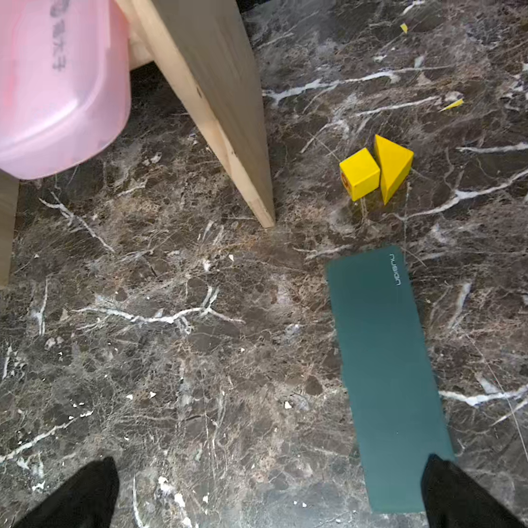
1. Would a sleeve tailored to the dark green case near column 388, row 375 be too loose on the yellow block near column 359, row 168?
yes
2. Shooting from very close at one fixed distance, which of the yellow block near column 359, row 168 or the dark green case near column 388, row 375 would need fewer photos stitched together to cover all of it?
the yellow block
3. With sorted(objs, key=lambda o: -o.x), would the yellow block near column 359, row 168 appear before or after a detection at the image's centre column?
before
